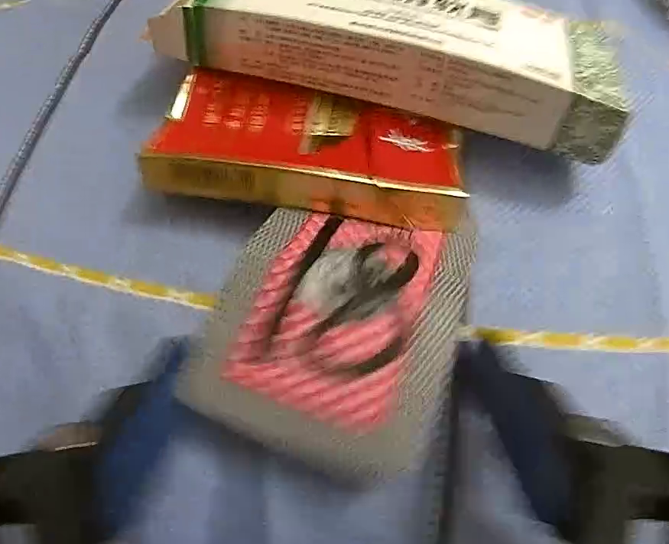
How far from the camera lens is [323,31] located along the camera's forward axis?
12.9cm

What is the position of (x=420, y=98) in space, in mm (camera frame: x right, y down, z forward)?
(27, -54, 138)

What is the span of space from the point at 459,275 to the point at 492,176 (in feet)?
0.164

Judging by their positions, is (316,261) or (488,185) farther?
(488,185)

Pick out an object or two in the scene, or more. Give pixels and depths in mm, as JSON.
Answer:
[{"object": "pink-striped packet", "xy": [336, 337], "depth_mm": 117}, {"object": "red box", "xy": [302, 146], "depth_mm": 136}]

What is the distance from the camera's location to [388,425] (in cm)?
10.9

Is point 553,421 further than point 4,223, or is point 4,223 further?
point 4,223

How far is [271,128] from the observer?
5.52 inches

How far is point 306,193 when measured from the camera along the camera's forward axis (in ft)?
0.434

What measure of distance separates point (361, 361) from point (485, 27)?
0.110 meters

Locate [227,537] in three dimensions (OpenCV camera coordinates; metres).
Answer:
(-0.028, 0.073, 0.111)

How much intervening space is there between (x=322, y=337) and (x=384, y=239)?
0.033 meters

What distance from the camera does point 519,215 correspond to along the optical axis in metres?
0.151

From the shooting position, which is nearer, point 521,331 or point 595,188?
point 521,331

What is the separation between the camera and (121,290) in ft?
0.461

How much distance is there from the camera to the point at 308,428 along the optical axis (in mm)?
108

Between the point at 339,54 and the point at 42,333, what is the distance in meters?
0.132

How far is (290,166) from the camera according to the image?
131 millimetres
